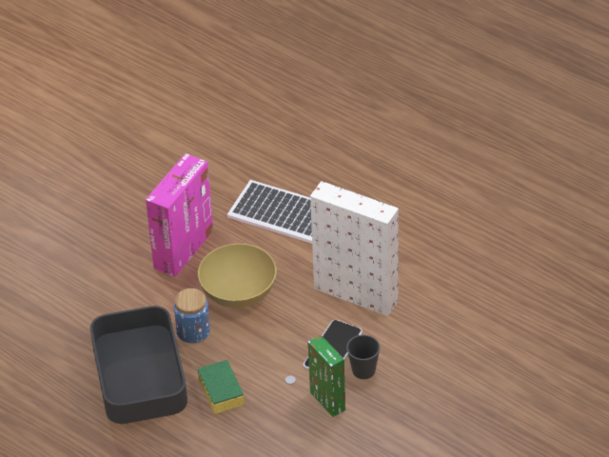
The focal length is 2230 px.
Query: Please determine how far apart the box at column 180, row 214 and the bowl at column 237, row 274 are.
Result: The Euclidean distance from the box at column 180, row 214 to the bowl at column 237, row 274 measures 21 cm.
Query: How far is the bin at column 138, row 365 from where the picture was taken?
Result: The depth at the bin at column 138, row 365 is 509 cm.
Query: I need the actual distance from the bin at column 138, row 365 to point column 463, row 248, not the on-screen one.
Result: The distance separating the bin at column 138, row 365 and point column 463, row 248 is roughly 84 cm.
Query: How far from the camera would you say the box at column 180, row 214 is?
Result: Measured from the camera, the box at column 180, row 214 is 519 cm away.
